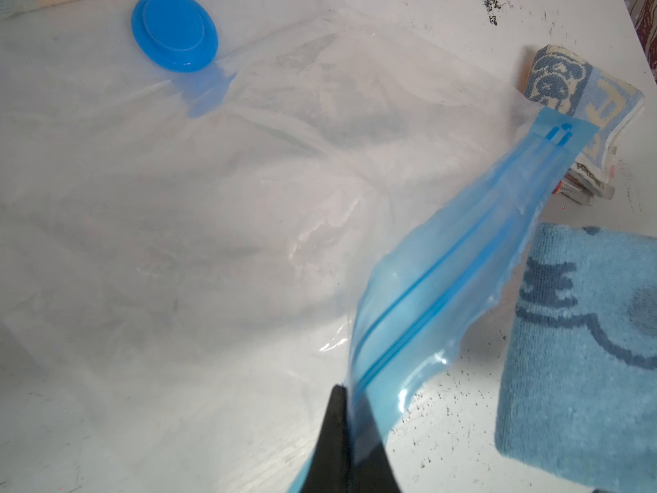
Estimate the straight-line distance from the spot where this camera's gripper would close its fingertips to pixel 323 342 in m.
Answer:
0.115

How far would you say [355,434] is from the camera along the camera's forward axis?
0.239ft

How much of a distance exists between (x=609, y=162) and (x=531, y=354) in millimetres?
288

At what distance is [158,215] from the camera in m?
0.194

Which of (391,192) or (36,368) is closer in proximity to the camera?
(36,368)

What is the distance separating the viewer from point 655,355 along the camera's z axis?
0.441ft

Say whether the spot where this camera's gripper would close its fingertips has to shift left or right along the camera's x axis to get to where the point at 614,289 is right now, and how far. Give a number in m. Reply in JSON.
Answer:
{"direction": "right", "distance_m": 0.151}

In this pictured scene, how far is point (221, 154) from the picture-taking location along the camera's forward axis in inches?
8.23

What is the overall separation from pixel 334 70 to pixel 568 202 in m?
0.289

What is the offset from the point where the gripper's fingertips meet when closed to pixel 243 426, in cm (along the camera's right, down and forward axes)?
(-6.2, 6.3, 9.4)

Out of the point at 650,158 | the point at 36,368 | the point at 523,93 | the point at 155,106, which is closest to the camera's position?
the point at 36,368

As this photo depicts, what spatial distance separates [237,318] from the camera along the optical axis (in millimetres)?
197

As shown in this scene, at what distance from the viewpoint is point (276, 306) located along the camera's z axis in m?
0.204

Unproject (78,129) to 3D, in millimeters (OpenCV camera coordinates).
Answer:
(-162, -71, 189)

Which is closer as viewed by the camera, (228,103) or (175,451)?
(175,451)

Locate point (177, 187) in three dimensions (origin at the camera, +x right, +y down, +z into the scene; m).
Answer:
(-0.104, -0.038, 0.199)

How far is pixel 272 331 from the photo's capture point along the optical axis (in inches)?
7.93

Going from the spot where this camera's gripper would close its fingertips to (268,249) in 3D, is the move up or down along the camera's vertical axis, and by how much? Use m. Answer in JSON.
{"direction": "up", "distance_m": 0.047}

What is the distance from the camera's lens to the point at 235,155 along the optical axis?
0.693ft

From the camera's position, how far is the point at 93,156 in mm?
189

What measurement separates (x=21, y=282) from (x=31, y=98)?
0.108 metres

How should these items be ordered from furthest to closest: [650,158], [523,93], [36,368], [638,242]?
[650,158]
[523,93]
[36,368]
[638,242]

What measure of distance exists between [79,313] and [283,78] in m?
0.208

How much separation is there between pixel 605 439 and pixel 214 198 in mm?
270

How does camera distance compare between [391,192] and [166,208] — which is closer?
[166,208]

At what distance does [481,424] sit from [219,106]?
324 millimetres

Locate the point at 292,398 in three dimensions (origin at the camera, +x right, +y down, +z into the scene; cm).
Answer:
(-2.5, 10.0, 19.9)
